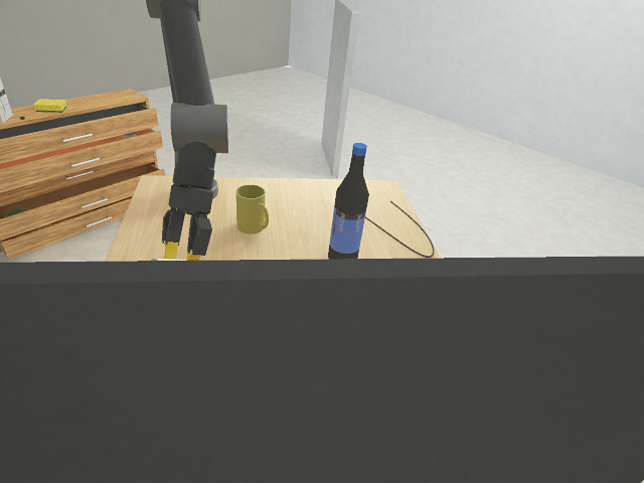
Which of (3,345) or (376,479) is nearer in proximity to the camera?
(3,345)

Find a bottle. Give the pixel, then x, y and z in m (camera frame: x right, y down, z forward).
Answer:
(349,208), at (0.062, -0.073, 0.954)

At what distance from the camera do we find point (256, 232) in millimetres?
1128

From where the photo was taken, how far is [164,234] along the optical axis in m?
0.854

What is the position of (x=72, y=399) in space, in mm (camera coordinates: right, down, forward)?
(-180, 115, 309)

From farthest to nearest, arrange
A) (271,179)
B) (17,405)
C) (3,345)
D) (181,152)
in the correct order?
(271,179), (181,152), (17,405), (3,345)

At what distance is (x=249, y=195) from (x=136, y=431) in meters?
0.841

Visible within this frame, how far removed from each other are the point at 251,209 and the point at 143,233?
27.9 centimetres

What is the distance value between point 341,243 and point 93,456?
2.361 ft

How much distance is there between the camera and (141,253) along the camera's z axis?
1020 mm

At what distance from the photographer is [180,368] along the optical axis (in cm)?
30.5

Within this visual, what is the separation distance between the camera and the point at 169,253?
0.848 meters

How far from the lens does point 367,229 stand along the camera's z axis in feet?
3.912

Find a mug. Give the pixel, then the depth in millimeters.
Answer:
(251, 209), 1081 millimeters

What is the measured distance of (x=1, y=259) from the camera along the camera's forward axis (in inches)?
76.86

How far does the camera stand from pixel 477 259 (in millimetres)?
305

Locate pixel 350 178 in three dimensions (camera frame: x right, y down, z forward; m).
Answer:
(0.063, -0.138, 0.935)

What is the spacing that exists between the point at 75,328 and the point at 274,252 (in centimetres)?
80.4

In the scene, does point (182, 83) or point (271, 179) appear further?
point (271, 179)
